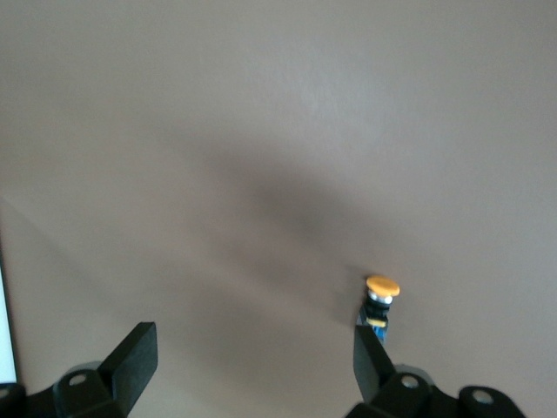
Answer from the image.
Give me the range from the camera to point (150, 297).
Options: 10.3 inches | 6.0 inches | 3.5 inches | 17.7 inches
-> 17.7 inches
Along the viewing direction, how far away is point (83, 263)?
Options: 17.7 inches | 32.5 inches
-> 17.7 inches
From where this photo was taken, how far away is the orange-capped button @ (382, 300)?
Options: 4.9 inches | 15.4 inches | 2.8 inches | 8.7 inches
-> 15.4 inches
Give me the range from the camera to point (298, 229).
Options: 121.7 inches | 31.7 inches | 16.2 inches | 62.1 inches
-> 16.2 inches
Can you measure the orange-capped button @ (382, 300) to point (227, 386)?
Options: 5.8 inches | 9.9 inches
-> 9.9 inches
How far off is point (483, 165) from whoever took this picture?
Options: 14.7 inches | 29.1 inches
-> 14.7 inches
